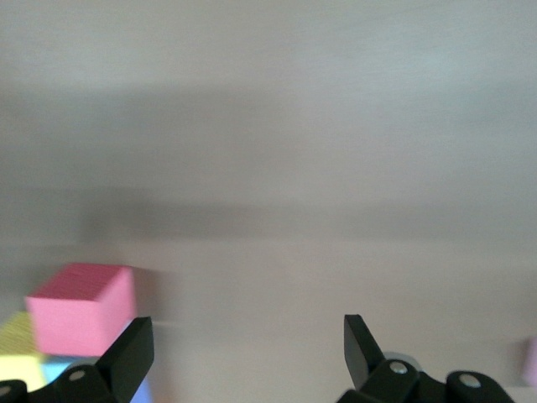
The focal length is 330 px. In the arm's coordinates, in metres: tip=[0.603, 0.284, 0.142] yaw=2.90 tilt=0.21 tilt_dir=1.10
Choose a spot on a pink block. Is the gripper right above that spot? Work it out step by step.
Pink block: at (80, 310)
Spot straight below the gripper: (264, 219)
Gap right in the picture ≈ -0.148 m
Gap up in the picture ≈ -0.057 m
Picture right, in the arm's axes = (cos(yaw), sin(yaw)) = (cos(2.90), sin(2.90)) = (-0.971, 0.239)
Picture up, in the arm's axes = (-sin(yaw), cos(yaw)) = (-0.239, -0.971)
Move = gap right * picture right + gap up * picture up = -0.148 * (-0.971, 0.239) + (-0.057) * (-0.239, -0.971) = (0.157, 0.020) m
New position = tip + move = (0.603, 0.284) + (0.157, 0.020) = (0.760, 0.304) m
Length of the move = sqrt(0.157^2 + 0.020^2) = 0.158 m
Lined up (within 0.02 m)? 0.158 >= 0.02, so no
